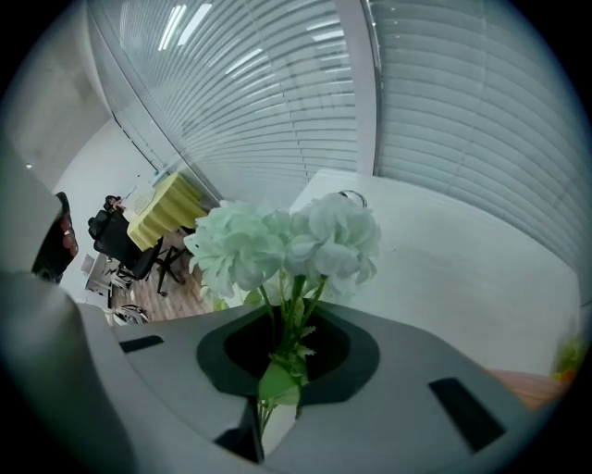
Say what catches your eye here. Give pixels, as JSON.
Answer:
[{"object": "white flowers", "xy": [286, 245]}]

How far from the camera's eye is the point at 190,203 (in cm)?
115.3

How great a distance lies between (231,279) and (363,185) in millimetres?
263

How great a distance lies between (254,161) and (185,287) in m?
1.582

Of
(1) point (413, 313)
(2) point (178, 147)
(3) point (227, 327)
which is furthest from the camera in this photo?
(2) point (178, 147)

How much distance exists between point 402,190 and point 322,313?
257 mm

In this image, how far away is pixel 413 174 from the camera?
212 mm

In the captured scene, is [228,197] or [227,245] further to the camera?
[228,197]

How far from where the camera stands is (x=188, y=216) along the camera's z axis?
3.754 ft

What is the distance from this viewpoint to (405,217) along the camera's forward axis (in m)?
0.185

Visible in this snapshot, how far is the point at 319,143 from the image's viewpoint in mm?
277

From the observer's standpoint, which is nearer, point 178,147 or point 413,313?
point 413,313

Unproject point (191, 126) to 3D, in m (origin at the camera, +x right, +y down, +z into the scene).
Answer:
(-0.437, -0.447, 0.429)

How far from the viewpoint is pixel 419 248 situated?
0.155m

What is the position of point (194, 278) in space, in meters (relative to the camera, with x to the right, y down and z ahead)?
(-1.078, 0.505, 1.280)

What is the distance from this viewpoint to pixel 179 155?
76.6 centimetres

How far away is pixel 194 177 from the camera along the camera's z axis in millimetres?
984

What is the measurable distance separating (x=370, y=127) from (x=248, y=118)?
0.304 meters
